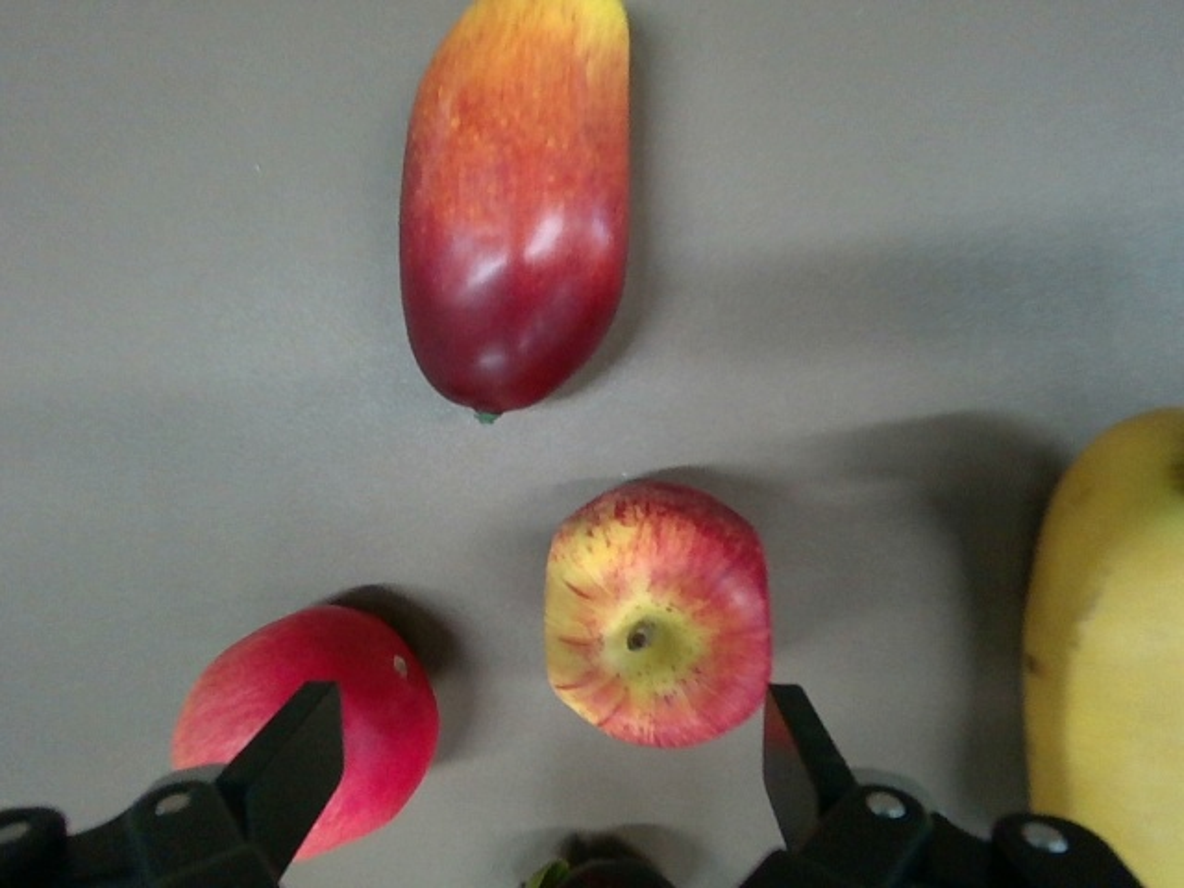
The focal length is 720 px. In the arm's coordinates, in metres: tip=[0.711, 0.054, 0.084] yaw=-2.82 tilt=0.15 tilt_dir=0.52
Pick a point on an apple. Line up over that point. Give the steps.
Apple: at (655, 624)
Going straight down, the gripper lands at: (573, 676)
Offset right in the picture ≈ 0.021 m
Offset up in the picture ≈ 0.013 m
Picture right, in the arm's axes = (cos(yaw), sin(yaw)) = (cos(-2.82), sin(-2.82)) = (-0.949, -0.316)
Picture up, in the arm's axes = (-sin(yaw), cos(yaw)) = (0.316, -0.949)
Move = offset right × picture right + offset up × picture up = 0.021 × (-0.949, -0.316) + 0.013 × (0.316, -0.949) = (-0.016, -0.019) m
Target = tip + move = (0.711, 0.054) + (-0.016, -0.019) = (0.695, 0.035) m
Length of the move = √((-0.016)² + (-0.019)²) = 0.025 m
Already lined up (within 0.02 m)? 0.025 ≥ 0.02, so no
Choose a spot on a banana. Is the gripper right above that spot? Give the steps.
Banana: at (1103, 611)
Going straight down, the gripper lands at: (573, 676)
Offset right in the picture ≈ 0.139 m
Offset up in the picture ≈ 0.014 m
Picture right, in the arm's axes = (cos(yaw), sin(yaw)) = (cos(-2.82), sin(-2.82)) = (-0.949, -0.316)
Picture up, in the arm's axes = (-sin(yaw), cos(yaw)) = (0.316, -0.949)
Move = offset right × picture right + offset up × picture up = 0.139 × (-0.949, -0.316) + 0.014 × (0.316, -0.949) = (-0.127, -0.057) m
Target = tip + move = (0.711, 0.054) + (-0.127, -0.057) = (0.584, -0.003) m
Length of the move = √((-0.127)² + (-0.057)²) = 0.139 m
Lined up (within 0.02 m)? 0.139 ≥ 0.02, so no
